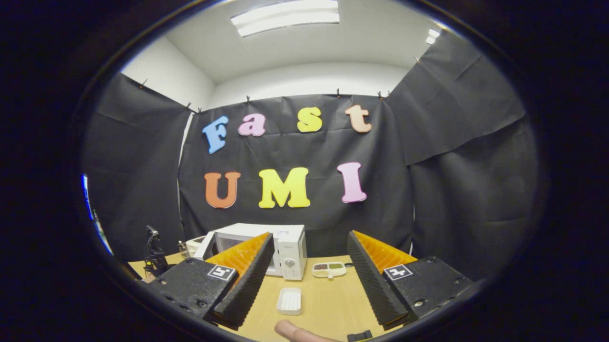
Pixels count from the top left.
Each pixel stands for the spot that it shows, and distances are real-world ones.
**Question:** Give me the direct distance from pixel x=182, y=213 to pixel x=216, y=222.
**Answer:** 31 cm

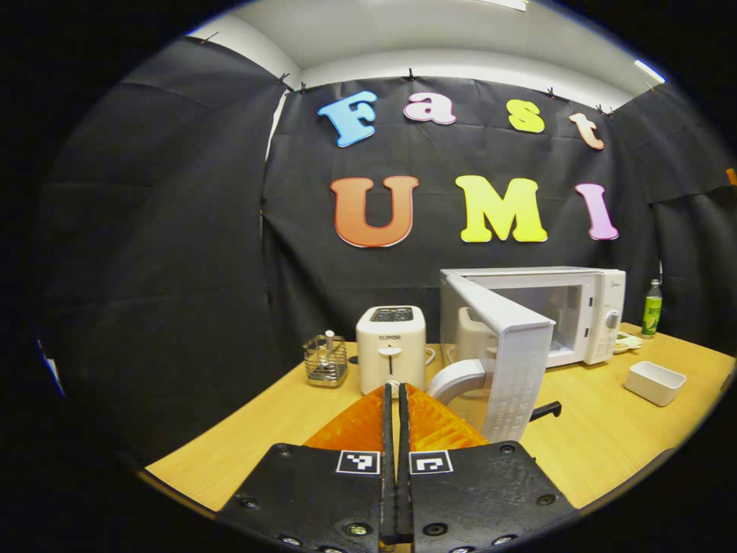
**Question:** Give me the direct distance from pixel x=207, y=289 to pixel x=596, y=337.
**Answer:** 107 cm

